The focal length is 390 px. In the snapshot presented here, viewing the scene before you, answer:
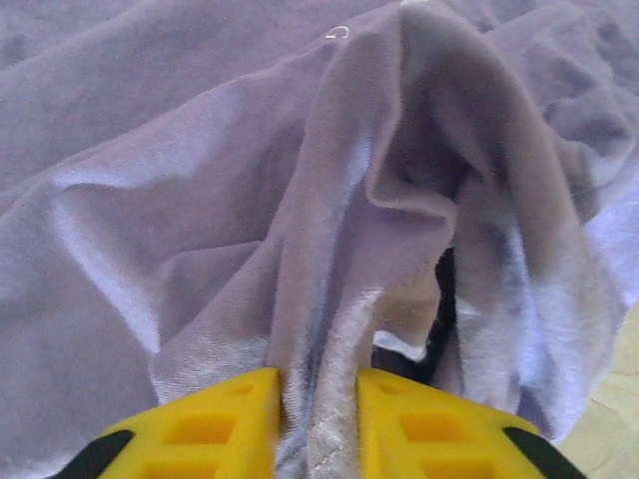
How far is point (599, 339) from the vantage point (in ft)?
0.274

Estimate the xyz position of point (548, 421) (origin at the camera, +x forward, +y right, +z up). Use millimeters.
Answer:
(97, 59, -45)

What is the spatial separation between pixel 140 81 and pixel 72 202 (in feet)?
0.162

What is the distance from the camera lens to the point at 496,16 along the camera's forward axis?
0.608 feet

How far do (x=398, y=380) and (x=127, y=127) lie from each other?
0.112 metres

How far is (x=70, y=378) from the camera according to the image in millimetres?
100

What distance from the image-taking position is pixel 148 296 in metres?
0.105

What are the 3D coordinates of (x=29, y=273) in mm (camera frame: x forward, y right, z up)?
(101, -74, -9)

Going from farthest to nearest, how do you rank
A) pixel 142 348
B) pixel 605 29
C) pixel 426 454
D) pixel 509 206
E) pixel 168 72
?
pixel 605 29 → pixel 168 72 → pixel 142 348 → pixel 509 206 → pixel 426 454

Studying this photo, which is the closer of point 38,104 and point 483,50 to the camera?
point 483,50

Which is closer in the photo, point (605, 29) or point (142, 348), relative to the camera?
point (142, 348)

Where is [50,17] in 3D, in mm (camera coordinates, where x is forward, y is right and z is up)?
(135, -91, 78)

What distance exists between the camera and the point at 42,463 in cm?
9.3

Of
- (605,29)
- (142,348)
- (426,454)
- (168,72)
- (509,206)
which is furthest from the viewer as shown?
(605,29)

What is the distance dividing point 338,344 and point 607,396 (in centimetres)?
15.9

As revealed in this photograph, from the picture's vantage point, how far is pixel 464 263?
0.282ft

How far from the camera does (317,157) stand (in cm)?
7.6

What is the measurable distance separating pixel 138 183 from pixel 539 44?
144mm

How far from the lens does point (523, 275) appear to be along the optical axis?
84 mm

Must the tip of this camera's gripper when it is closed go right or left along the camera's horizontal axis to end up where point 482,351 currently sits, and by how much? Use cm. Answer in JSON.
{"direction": "right", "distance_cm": 3.8}

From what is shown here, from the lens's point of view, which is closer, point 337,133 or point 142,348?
point 337,133

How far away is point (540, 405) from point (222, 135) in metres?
0.112

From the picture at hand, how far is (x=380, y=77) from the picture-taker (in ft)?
0.228

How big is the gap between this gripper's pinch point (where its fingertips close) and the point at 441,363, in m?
0.031

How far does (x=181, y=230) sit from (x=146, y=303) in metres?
0.024

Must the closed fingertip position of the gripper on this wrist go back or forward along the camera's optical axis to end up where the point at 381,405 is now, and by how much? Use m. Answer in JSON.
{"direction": "back", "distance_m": 0.022}

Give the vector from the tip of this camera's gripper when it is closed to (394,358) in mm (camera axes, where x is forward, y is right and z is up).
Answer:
(4, 19, 6)
